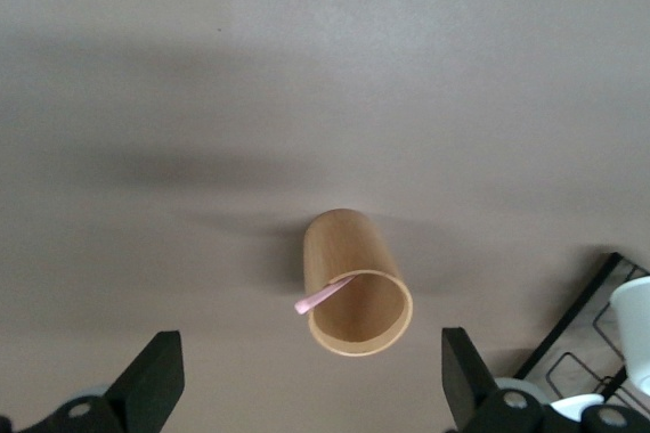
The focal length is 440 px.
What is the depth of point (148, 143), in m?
0.407
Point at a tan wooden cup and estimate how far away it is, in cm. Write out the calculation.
Position in the image: (364, 318)
Endpoints: (349, 210), (365, 354)
Apparent size = sqrt((365 - 349)^2 + (354 - 210)^2) = 145 px
Real size: about 13.6 cm
Distance from the camera = focal length * real size / apparent size = 440 * 13.6 / 145 = 41.3 cm
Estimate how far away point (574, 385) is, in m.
0.546
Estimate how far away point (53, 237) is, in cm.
42.3
